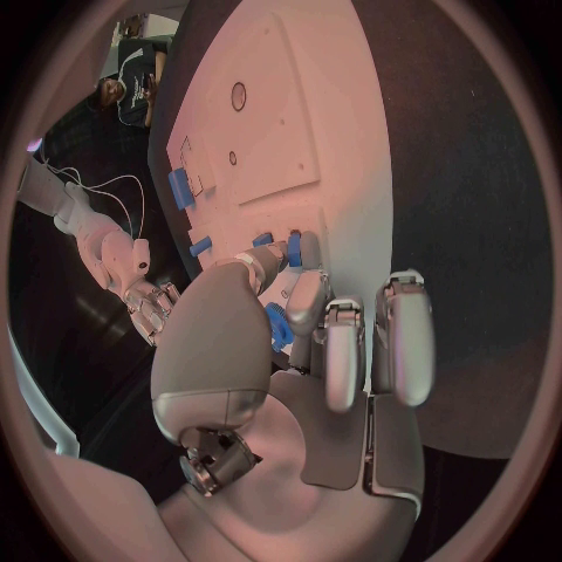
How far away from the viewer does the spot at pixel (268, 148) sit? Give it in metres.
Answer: Around 0.111 m.
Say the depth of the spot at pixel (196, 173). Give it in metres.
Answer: Around 0.177 m.
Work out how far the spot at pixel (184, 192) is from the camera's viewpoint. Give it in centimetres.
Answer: Around 23.2 cm.
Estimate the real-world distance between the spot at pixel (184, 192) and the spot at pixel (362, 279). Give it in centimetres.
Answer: Around 28.9 cm.
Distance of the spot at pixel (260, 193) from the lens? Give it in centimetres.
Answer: Around 14.1 cm.
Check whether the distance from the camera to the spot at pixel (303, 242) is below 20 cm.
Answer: Yes.
